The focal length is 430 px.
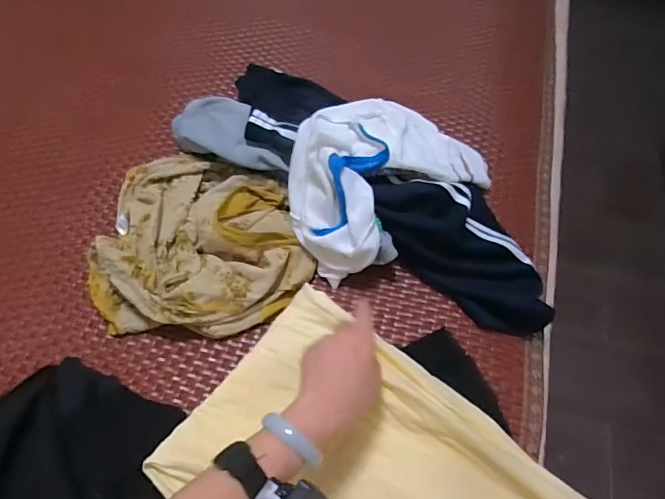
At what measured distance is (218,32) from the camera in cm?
97.4

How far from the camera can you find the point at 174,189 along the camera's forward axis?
2.105 ft

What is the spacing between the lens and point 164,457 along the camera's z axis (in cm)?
44.1

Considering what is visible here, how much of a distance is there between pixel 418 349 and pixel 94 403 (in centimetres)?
37.8

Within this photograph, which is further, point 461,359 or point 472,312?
point 472,312

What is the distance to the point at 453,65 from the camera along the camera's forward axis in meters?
0.891

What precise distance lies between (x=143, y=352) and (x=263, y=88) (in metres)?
0.466

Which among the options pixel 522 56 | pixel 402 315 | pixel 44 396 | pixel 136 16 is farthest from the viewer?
pixel 136 16

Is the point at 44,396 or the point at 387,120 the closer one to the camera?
the point at 44,396

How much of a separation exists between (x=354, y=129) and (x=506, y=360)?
0.369 meters

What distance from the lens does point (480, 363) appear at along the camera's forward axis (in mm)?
550

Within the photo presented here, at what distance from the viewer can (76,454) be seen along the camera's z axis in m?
0.431

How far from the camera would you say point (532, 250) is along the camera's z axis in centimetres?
64.1

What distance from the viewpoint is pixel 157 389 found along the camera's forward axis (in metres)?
0.530

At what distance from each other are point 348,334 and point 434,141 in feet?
1.204

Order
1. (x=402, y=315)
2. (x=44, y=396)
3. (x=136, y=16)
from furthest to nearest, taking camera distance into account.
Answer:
(x=136, y=16), (x=402, y=315), (x=44, y=396)

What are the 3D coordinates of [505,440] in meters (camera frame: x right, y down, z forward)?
(0.191, 0.210, 0.475)

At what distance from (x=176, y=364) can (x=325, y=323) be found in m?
0.203

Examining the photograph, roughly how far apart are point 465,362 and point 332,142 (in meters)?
0.325

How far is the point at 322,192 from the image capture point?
570 mm

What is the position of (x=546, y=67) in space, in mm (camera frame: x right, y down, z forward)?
(428, -364, 868)

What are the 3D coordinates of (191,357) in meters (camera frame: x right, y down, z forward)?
(-0.181, 0.139, 0.558)

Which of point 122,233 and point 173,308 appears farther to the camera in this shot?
point 122,233
